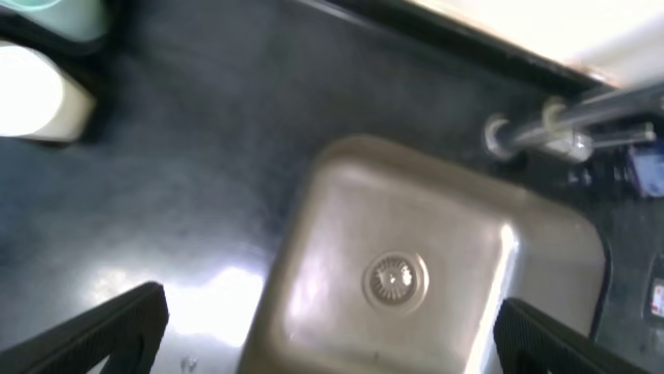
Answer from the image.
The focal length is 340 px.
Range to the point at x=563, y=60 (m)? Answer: 0.395 m
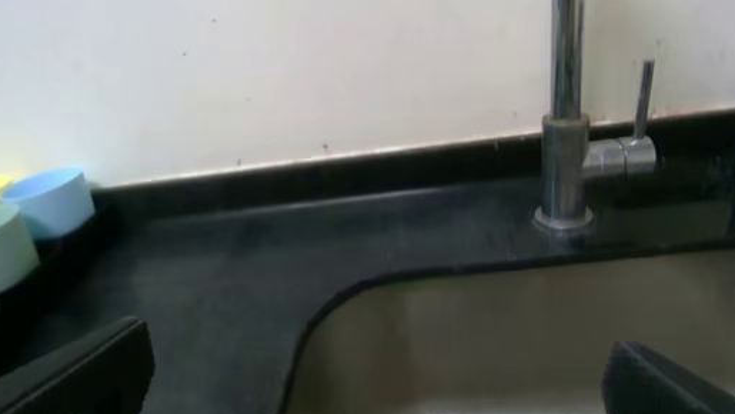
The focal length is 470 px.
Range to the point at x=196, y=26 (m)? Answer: 0.459 m
